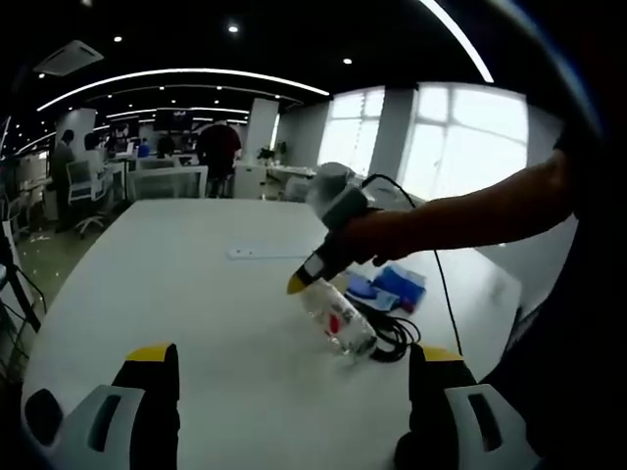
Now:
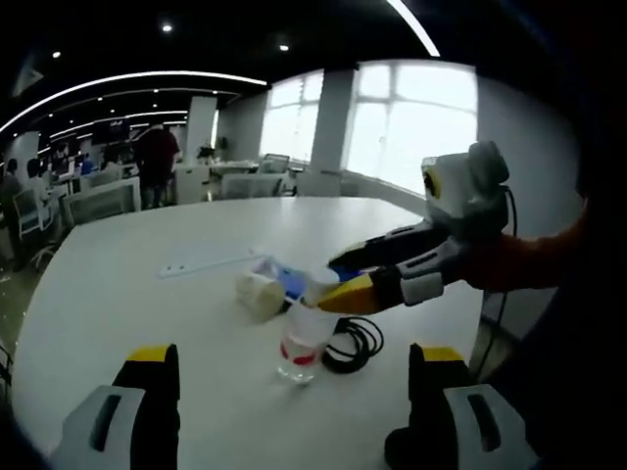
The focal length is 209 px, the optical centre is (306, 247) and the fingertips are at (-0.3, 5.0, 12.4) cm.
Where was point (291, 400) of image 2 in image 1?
[326, 387]
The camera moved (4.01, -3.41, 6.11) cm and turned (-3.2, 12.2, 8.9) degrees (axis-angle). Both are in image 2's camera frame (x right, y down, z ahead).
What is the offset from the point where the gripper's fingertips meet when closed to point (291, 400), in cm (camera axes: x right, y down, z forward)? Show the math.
In image 1: (326, 387)
Lens distortion: too large to triangulate
Depth by eye ≈ 22.2 cm
Right of the camera ≈ -1.9 cm
Down from the camera ≈ 20.4 cm
From the fingertips = (right, down, depth) - fingertips = (-1.9, 20.4, 22.2) - (-0.3, 5.0, 12.4) = (-1.6, 15.4, 9.8) cm
Between the fingers? no
